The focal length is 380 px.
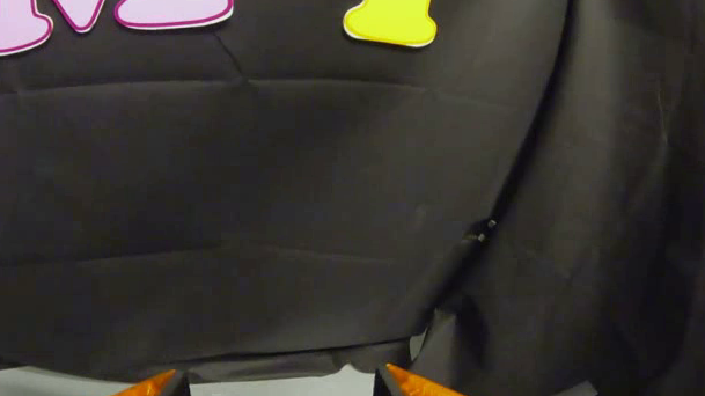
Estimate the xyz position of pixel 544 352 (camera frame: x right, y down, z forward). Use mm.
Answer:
(440, 367, 690)

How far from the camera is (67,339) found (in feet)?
2.052

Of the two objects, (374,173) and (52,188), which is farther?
(374,173)

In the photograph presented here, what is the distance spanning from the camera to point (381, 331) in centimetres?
97.7

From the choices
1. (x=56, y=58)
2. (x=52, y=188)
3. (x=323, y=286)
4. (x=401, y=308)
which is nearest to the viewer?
(x=56, y=58)

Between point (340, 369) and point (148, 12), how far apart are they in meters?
1.037

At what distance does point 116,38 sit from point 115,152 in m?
0.194

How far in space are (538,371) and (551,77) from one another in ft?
2.308

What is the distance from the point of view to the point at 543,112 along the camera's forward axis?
2.225 feet

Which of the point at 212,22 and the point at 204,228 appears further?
the point at 204,228

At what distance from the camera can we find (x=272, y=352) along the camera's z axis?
88.3 cm

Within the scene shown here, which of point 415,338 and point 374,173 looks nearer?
point 374,173

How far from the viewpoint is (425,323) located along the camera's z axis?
3.356ft

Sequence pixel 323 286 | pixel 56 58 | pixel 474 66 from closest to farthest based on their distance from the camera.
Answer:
pixel 56 58 → pixel 474 66 → pixel 323 286

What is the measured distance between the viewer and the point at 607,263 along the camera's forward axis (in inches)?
22.95

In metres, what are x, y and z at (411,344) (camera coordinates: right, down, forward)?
(0.191, 0.492, 1.049)

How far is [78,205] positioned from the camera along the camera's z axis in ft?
1.608

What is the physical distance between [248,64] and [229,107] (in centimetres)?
7.6

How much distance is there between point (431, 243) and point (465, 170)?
0.204 m

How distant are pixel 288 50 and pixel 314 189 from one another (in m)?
0.267

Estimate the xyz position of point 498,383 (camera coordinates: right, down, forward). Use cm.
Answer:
(38.8, 50.9, 79.0)

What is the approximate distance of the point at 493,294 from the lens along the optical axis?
0.821 meters

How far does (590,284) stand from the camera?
0.610m
